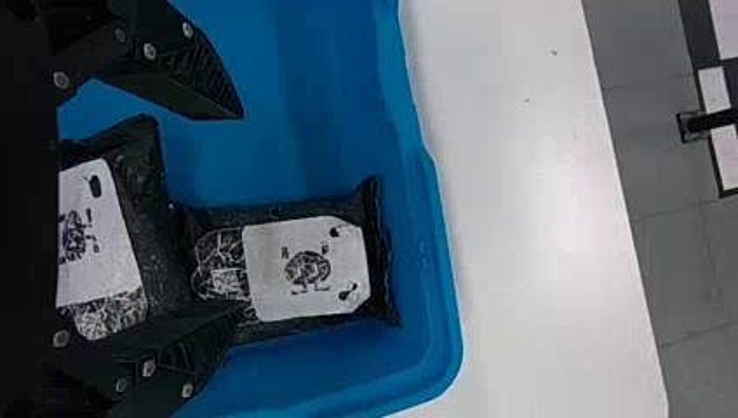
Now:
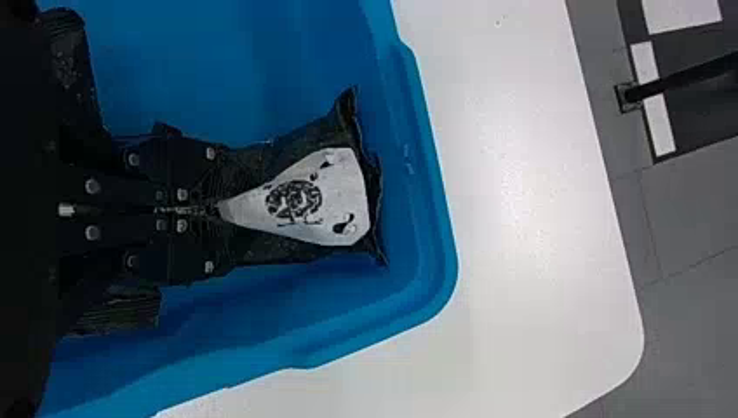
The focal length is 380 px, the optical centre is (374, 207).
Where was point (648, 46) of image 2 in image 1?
[718, 72]
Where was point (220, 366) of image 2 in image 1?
out of view
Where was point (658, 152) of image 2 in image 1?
[726, 185]
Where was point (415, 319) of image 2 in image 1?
[421, 397]
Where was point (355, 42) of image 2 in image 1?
[386, 144]
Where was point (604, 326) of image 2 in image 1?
[623, 397]
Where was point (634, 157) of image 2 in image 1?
[697, 189]
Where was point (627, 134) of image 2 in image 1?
[689, 166]
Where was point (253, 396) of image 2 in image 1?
out of view
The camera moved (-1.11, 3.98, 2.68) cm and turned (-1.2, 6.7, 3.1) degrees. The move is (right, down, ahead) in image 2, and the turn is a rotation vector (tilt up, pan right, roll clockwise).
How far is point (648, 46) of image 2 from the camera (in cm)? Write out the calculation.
Same point in image 1: (718, 72)
Lens distortion: small
Corrected for the turn = (718, 72) rotated by (1.2, -6.7, -3.1) degrees = (640, 60)
Disparity in y = 60 - 46 = 14 px
Pixels from centre = 60 - 207 = -147 px
Depth = (focal length * move down - pixels from centre * move ahead) / disparity = (380 * 3.98 - (-147) * 2.68) / 14 = (1512.4 - (-393.96)) / 14 = 1906.36 / 14 = 136.2 cm
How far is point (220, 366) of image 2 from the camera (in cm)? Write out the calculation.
Same point in image 1: out of view, so can't triangulate
Depth by eye ~ 14.2 cm
